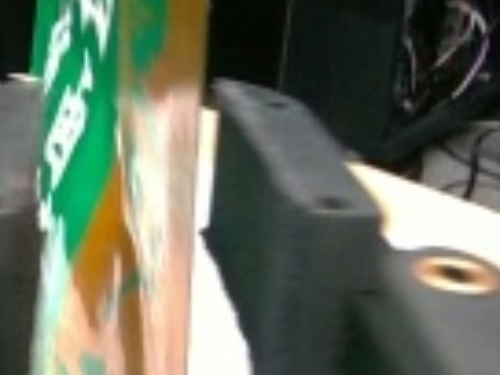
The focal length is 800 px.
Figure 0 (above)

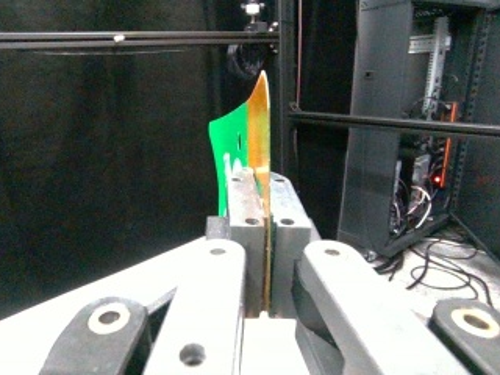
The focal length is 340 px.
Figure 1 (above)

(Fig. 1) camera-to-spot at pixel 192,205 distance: 1.38 m
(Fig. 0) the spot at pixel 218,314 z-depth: 0.37 m
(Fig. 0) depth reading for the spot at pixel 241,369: 0.34 m
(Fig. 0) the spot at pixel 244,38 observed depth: 1.58 m
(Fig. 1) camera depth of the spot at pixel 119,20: 1.03 m
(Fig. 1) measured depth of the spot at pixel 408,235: 1.78 m
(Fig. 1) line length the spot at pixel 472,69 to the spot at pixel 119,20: 1.58 m
